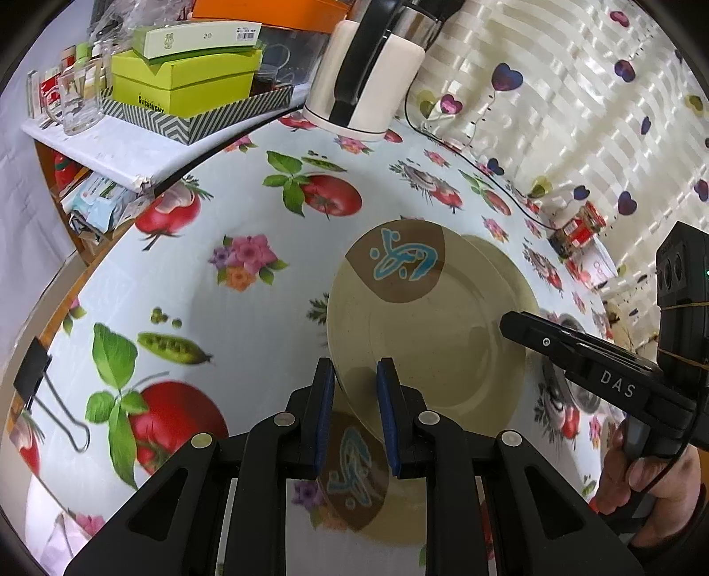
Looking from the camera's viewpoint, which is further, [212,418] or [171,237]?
[171,237]

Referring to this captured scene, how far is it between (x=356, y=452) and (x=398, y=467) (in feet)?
0.316

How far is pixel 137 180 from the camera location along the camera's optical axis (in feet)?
0.644

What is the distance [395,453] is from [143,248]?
220 millimetres

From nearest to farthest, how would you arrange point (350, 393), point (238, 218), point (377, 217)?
point (350, 393), point (238, 218), point (377, 217)

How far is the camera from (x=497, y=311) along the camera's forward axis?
0.584ft

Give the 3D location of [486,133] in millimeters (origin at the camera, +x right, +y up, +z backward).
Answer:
(281, 344, -444)

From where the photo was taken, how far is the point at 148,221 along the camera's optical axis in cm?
17.7

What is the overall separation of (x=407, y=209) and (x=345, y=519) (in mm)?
301

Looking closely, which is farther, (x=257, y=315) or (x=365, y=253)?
(x=257, y=315)

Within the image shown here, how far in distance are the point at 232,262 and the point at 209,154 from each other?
0.197 metres

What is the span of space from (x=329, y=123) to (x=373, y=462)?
0.405 m

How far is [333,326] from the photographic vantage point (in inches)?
4.91

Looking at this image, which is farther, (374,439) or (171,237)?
(171,237)

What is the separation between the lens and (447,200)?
0.353 meters

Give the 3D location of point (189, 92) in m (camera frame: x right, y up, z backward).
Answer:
(-0.199, 0.251, -0.217)

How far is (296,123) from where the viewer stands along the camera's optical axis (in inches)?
13.16

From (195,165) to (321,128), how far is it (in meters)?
0.189

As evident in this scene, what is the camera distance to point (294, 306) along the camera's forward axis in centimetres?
19.2

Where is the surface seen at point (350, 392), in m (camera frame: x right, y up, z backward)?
(-0.001, -0.042, -0.115)

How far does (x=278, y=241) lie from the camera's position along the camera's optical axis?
21.5cm

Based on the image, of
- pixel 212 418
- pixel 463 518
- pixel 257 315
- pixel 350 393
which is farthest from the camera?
pixel 257 315

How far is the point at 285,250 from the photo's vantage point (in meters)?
0.213
